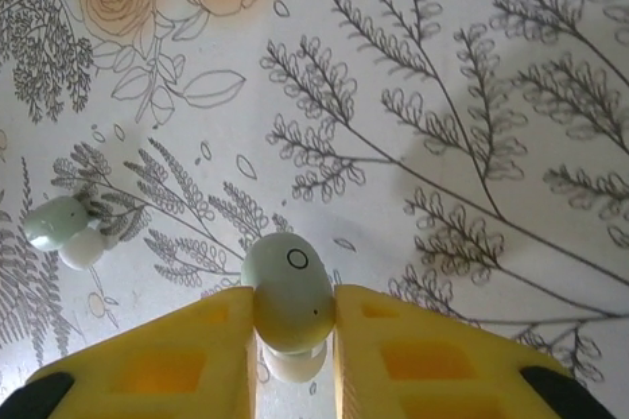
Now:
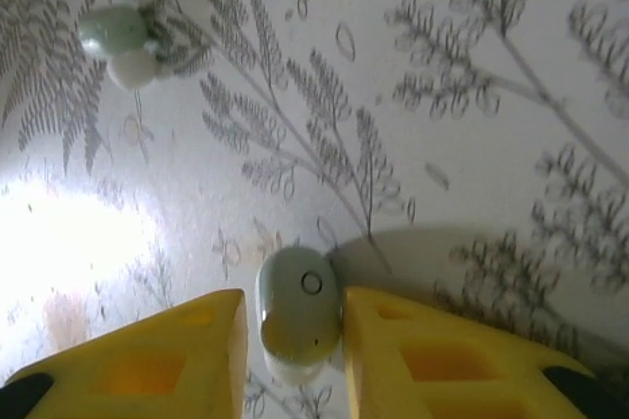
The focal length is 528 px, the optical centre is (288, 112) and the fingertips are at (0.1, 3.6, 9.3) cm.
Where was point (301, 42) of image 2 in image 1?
[213, 178]
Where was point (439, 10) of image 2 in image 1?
[301, 122]
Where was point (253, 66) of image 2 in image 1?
[183, 210]
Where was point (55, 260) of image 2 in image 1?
out of view
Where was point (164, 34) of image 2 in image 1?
[103, 209]
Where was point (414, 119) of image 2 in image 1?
[313, 206]
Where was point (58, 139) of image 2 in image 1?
[28, 342]
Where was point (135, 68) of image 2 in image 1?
[85, 247]
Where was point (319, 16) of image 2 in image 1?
[220, 154]
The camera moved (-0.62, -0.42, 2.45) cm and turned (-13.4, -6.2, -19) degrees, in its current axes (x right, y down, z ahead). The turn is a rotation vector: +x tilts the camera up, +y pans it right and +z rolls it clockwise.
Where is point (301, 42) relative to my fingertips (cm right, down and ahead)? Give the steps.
Match in image 1: (213, 178)
Lens distortion: small
With the camera's turn undone = (213, 178) rotated by (13.4, 6.2, 19) degrees = (273, 38)
Shift in x = 273 − 301 = -28 px
Pixels from centre = 273 − 288 = -15 px
Depth = (focal length × move right − pixels from centre × move ahead) ÷ shift = (528 × (-0.62) − (-15) × 2.45) ÷ (-28) = (-327.36 − (-36.75)) ÷ (-28) = -290.61 ÷ (-28) = 10.4 cm
Right of the camera = (x − centre x) × depth ÷ focal length = (301 − 288) × 10.4 ÷ 528 = 0.3 cm
Down from the camera = (y − centre y) × depth ÷ focal length = (42 − 112) × 10.4 ÷ 528 = -1.4 cm
Offset = (right, down, depth) − fingertips = (0.3, -1.4, 10.4) − (0.1, 3.6, 9.3) = (0.2, -5.0, 1.1) cm
Between the fingers? no
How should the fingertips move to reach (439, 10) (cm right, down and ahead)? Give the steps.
Match in image 1: (301, 122)
Lens distortion: small
With the camera's turn undone = (301, 122) rotated by (13.4, 6.2, 19) degrees = (375, 12)
Shift in x = 375 − 439 = -64 px
Pixels from centre = 375 − 288 = 87 px
Depth = (focal length × move right − pixels from centre × move ahead) ÷ shift = (528 × (-0.62) − 87 × 2.45) ÷ (-64) = (-327.36 − 213.15) ÷ (-64) = -540.51 ÷ (-64) = 8.4 cm
Right of the camera = (x − centre x) × depth ÷ focal length = (439 − 288) × 8.4 ÷ 528 = 2.4 cm
Down from the camera = (y − centre y) × depth ÷ focal length = (10 − 112) × 8.4 ÷ 528 = -1.6 cm
Offset = (right, down, depth) − fingertips = (2.4, -1.6, 8.4) − (0.1, 3.6, 9.3) = (2.3, -5.2, -0.9) cm
Between the fingers? no
